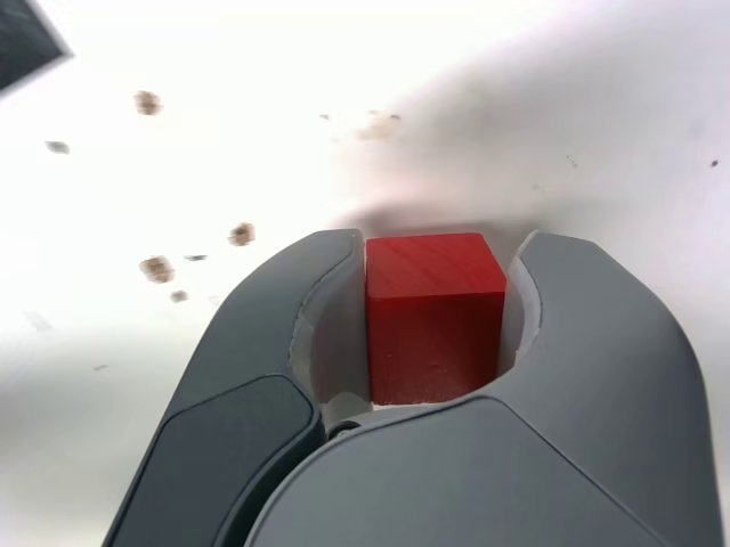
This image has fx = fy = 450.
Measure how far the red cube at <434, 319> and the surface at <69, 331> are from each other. 16.9 centimeters.
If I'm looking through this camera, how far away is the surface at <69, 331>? 19.6 centimeters.
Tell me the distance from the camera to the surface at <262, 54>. 14.4 centimeters.
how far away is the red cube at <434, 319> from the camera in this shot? 11.7 centimeters.
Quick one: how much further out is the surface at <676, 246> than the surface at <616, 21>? 3.8 centimeters.
